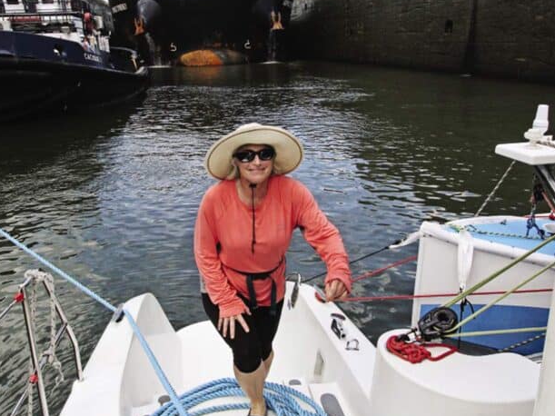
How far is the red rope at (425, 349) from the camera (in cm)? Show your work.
Endpoints: (387, 338), (454, 353)
True size ≈ 27.1 cm
Apparent size = √((454 - 387)² + (353 - 338)²) = 69 px
Focal length ≈ 490 px
Depth = focal length · true size / apparent size = 490 · 27.1 / 69 = 192.4 cm
